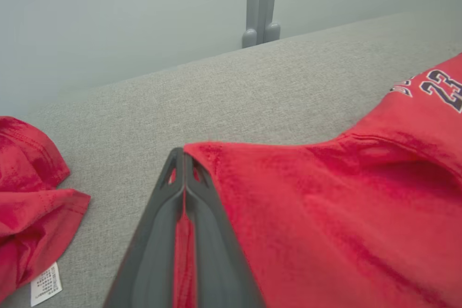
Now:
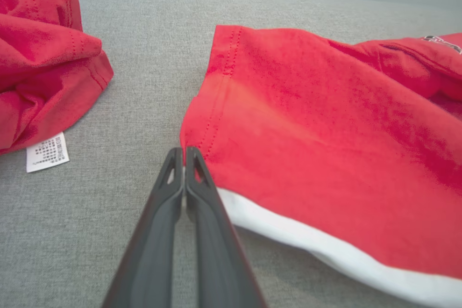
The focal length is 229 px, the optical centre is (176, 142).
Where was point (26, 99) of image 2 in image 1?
[22, 244]
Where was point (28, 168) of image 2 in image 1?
[32, 303]
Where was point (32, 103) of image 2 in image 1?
[26, 248]
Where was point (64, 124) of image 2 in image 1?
[55, 255]
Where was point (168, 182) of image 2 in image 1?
on the gripper
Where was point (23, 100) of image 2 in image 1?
[20, 245]
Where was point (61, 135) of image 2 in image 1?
[55, 264]
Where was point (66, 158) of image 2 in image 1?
[59, 288]
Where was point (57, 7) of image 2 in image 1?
[33, 162]
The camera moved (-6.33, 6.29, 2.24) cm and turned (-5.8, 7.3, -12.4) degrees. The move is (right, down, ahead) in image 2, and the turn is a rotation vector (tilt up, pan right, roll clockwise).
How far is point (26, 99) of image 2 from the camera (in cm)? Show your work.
In image 1: (22, 244)
Lens distortion: small
Corrected for the turn = (22, 244) rotated by (5.8, -7.3, 12.4) degrees = (-36, 186)
Parallax in y = 186 - 99 = 87 px
Pixels from centre = 186 - 142 = 44 px
Depth = (focal length · move down - pixels from centre · move ahead) / parallax = (229 · 6.29 - 44 · 2.24) / 87 = (1440.41 - 98.56) / 87 = 1341.85 / 87 = 15.4 cm
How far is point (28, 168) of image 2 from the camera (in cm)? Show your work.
In image 1: (32, 303)
Lens distortion: too large to triangulate
Depth ≈ 14.4 cm
